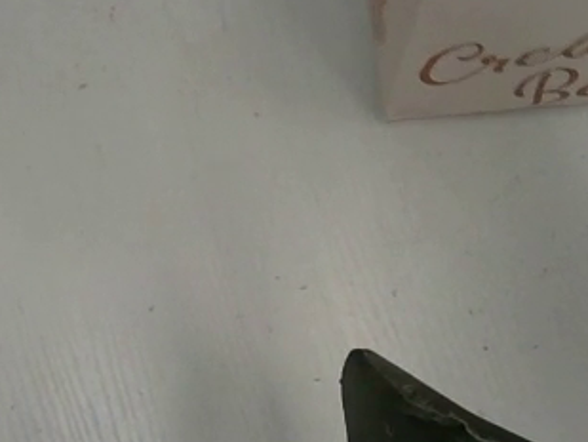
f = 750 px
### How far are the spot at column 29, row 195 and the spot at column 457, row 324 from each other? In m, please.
0.173 m

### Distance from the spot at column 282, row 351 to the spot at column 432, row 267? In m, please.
0.064 m

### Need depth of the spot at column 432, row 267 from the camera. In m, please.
0.289 m

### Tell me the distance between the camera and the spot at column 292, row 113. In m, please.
0.301 m

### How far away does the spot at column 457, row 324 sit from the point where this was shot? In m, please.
0.285 m

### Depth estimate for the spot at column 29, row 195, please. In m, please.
0.291 m

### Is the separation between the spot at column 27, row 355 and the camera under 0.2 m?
No

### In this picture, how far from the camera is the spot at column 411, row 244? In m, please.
0.291 m

